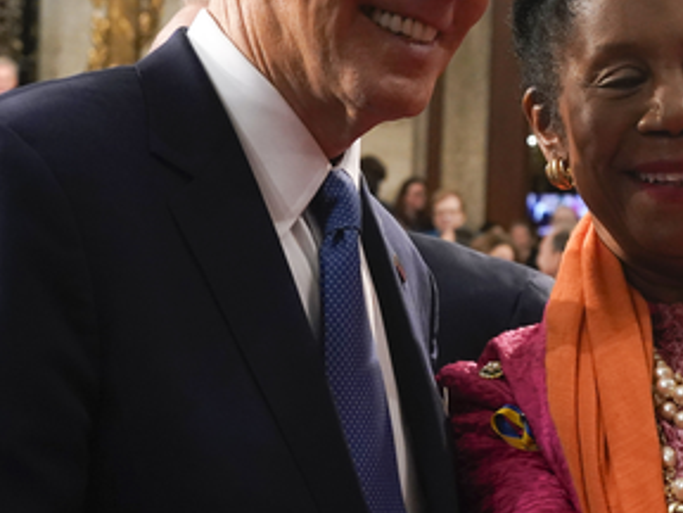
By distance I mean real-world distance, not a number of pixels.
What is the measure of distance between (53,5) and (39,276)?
9.31m

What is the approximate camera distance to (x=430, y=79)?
160cm

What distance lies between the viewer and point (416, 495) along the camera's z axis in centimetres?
165

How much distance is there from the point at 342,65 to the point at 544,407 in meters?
0.45

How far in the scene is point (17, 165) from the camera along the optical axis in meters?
1.40

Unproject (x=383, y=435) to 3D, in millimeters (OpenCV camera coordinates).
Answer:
(48, 201, 1600)

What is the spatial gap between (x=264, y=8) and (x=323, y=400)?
459mm

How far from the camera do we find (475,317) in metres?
2.25

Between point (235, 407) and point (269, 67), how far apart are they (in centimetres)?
41

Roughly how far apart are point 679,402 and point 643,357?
0.06 meters

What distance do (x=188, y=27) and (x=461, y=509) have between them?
685mm

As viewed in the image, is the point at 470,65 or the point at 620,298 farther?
the point at 470,65

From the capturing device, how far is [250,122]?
1.61 m

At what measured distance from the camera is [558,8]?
5.24ft

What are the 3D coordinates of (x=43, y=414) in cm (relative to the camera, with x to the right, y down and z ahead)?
(-27, 14, 134)

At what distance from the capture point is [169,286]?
1.46 metres

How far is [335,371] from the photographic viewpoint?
156 centimetres

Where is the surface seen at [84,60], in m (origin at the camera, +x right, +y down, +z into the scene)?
(-1.84, -1.41, 10.39)

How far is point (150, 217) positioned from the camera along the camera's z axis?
4.84 feet

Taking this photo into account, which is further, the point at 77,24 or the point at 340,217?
the point at 77,24
